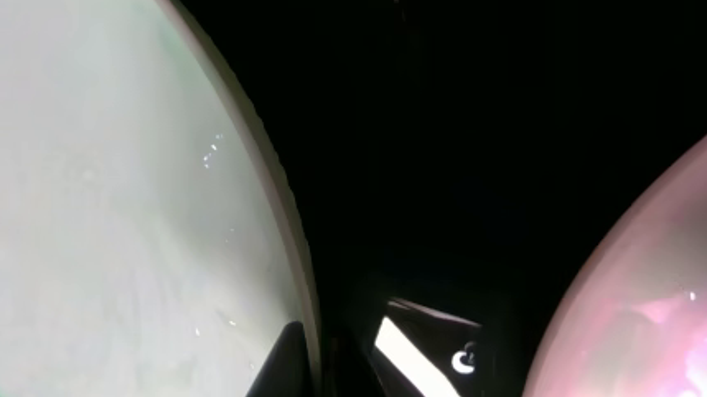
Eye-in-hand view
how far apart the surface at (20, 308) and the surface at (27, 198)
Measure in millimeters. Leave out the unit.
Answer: 31
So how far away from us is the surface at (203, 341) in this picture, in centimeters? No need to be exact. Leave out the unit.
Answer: 12
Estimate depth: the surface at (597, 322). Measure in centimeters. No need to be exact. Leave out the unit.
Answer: 10
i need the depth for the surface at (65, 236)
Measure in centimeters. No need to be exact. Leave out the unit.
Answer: 12
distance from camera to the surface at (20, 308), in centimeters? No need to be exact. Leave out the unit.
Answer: 13
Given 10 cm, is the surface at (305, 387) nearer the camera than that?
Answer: yes
